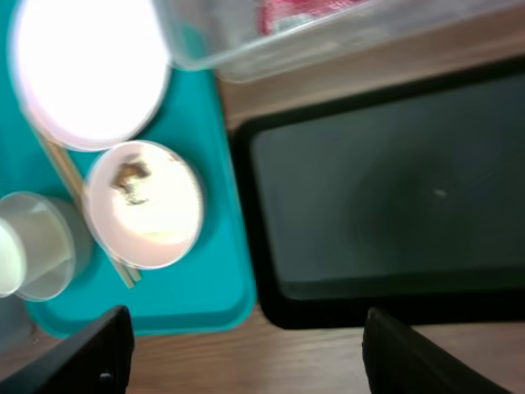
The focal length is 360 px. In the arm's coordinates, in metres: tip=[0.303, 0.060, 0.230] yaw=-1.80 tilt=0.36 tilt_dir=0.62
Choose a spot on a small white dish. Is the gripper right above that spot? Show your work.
Small white dish: at (90, 54)
Spot straight below the gripper: (320, 186)
Error right in the picture ~ -0.239 m
Error up in the picture ~ 0.127 m
Picture right, in the arm's axes = (cos(yaw), sin(yaw)) = (cos(-1.80), sin(-1.80)) = (-0.227, -0.974)
Picture up, in the arm's axes = (-sin(yaw), cos(yaw)) = (0.974, -0.227)
Move = error right * picture right + error up * picture up = -0.239 * (-0.227, -0.974) + 0.127 * (0.974, -0.227) = (0.178, 0.204) m
Target = tip + move = (0.303, 0.060) + (0.178, 0.204) = (0.481, 0.264) m
Distance to move = sqrt(0.178**2 + 0.204**2) = 0.271 m
Lined up (within 0.02 m)? 0.271 >= 0.02, so no
